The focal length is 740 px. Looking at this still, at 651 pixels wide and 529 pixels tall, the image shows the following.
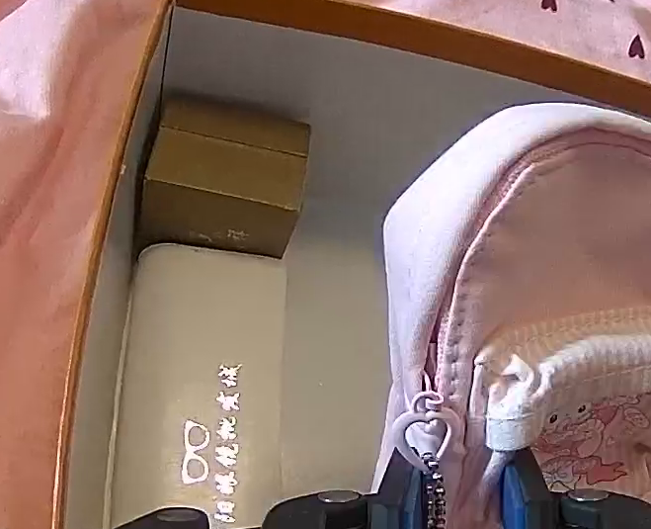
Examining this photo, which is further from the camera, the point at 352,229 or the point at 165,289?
the point at 352,229

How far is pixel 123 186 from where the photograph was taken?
0.710ft

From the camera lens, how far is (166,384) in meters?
0.259

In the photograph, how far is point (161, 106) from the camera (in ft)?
0.942

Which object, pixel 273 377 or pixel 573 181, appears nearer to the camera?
pixel 573 181

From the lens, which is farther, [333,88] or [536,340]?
[333,88]

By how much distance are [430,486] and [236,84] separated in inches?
7.64

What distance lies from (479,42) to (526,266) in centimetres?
15.3

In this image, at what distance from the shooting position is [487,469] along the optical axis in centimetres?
13.4

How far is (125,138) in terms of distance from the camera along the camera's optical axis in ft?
0.667

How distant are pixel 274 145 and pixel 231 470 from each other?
0.400 ft

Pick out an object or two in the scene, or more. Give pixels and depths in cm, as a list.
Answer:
- brown box (223,175): 27.2 cm
- white case (205,381): 26.1 cm
- small pink backpack (545,310): 13.6 cm

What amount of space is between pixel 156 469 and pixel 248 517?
0.035m

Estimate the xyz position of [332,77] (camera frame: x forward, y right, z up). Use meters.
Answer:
(0.278, 0.001, 0.071)

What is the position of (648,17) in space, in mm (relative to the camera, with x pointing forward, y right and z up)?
(431, 205, 165)

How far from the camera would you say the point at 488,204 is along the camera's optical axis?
0.421 feet

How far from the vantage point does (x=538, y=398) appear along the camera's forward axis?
127mm

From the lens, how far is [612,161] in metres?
0.133
